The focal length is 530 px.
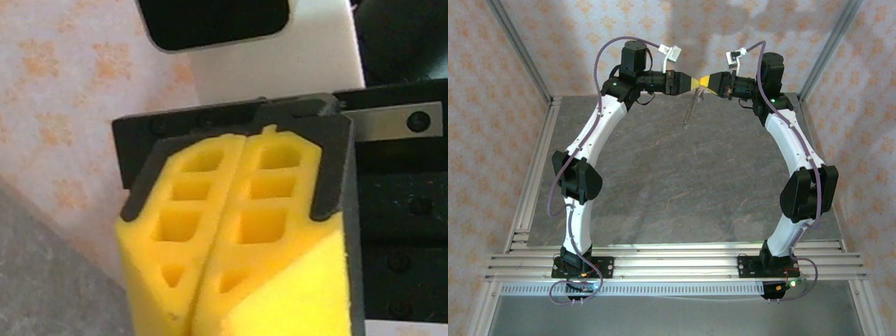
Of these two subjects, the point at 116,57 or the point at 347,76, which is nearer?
the point at 347,76

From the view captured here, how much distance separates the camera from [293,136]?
13.2cm

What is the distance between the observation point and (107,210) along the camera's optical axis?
28.30 inches

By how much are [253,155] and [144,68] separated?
53.1 centimetres

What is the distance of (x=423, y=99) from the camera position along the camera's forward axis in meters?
0.155

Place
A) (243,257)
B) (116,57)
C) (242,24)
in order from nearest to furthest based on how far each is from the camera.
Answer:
(243,257)
(242,24)
(116,57)

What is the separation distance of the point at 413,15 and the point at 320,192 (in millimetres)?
126

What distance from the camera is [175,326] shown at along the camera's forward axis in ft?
0.302

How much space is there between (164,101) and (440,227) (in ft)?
1.719

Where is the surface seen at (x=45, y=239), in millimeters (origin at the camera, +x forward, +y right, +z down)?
(664, -234, 94)

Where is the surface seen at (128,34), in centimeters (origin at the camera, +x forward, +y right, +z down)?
(62.0, -11.3, -15.7)

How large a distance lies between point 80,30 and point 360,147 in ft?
1.737

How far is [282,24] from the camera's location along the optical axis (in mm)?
147

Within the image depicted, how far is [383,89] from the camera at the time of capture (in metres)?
0.158

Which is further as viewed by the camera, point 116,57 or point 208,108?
point 116,57

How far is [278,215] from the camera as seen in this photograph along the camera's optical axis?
0.110m

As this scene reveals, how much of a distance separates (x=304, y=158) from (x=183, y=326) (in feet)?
0.166

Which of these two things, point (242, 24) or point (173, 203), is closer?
point (173, 203)

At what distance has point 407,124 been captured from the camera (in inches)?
6.17

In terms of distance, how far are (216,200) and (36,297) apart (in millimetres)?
534

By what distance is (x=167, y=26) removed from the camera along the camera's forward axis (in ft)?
0.494

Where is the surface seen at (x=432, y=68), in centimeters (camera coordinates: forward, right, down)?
(21.0, 7.7, -3.6)

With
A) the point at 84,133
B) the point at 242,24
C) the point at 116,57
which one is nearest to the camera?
the point at 242,24
